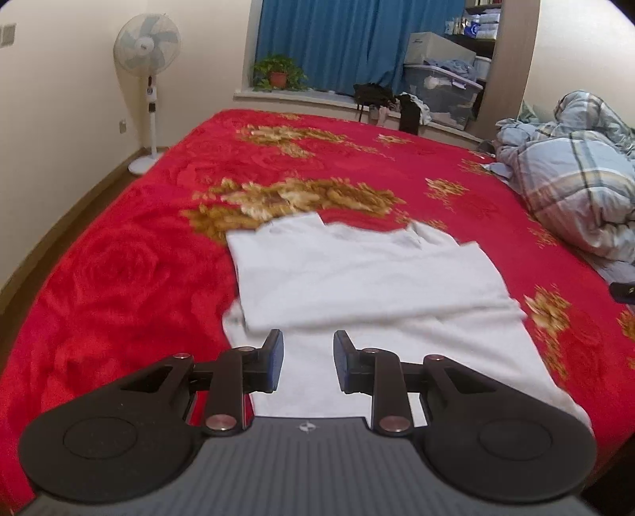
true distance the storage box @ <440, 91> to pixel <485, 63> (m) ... 0.59
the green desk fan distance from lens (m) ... Not in this picture.
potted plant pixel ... <278, 73>
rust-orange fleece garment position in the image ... No rust-orange fleece garment in view.
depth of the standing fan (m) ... 1.20
